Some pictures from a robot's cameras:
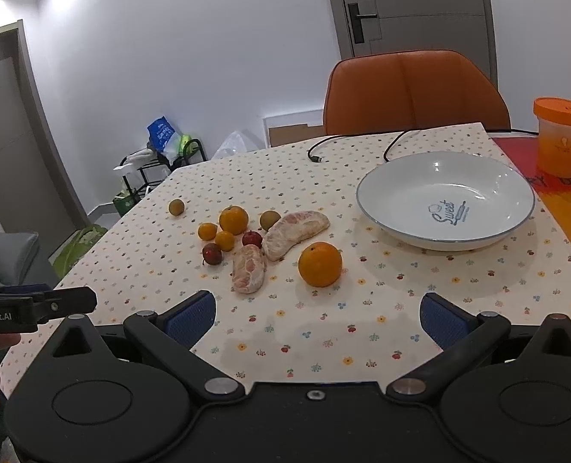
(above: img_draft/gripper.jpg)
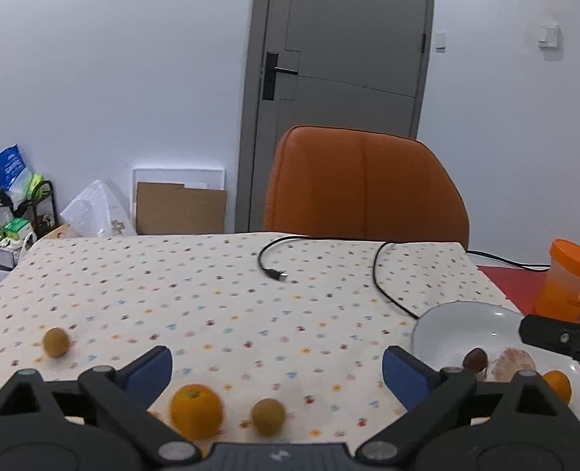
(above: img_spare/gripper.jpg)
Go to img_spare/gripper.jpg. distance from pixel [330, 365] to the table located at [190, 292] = 17.4 cm
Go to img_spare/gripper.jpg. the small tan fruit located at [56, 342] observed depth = 24.1 cm
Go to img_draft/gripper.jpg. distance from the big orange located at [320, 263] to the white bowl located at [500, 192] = 24.2 cm
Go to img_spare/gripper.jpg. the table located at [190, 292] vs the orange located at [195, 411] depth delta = 16.8 cm
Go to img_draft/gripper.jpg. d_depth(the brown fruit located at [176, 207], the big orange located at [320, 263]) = 22.1 cm
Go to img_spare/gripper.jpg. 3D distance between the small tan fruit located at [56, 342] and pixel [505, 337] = 44.9 cm
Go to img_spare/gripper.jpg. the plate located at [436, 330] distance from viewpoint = 30.6 cm
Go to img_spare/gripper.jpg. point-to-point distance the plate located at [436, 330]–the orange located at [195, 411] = 23.2 cm
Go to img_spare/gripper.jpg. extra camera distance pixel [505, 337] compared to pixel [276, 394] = 6.1 cm
